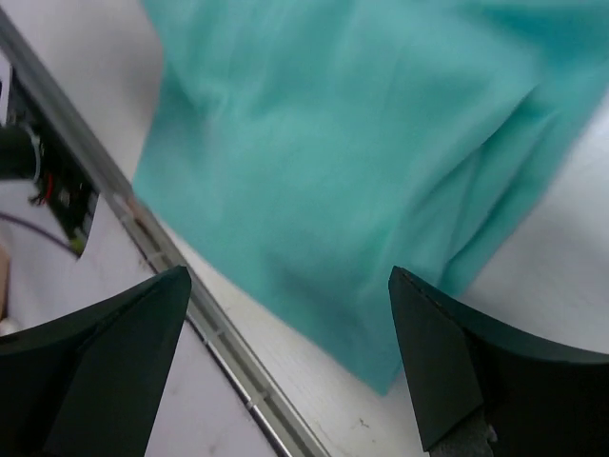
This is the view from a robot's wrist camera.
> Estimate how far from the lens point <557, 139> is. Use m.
0.150 m
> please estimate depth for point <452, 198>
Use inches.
6.3 in
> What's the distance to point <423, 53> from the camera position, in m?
0.153 m
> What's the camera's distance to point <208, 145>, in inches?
9.4 in
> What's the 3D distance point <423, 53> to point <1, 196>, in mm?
654 mm
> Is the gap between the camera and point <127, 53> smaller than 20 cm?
No
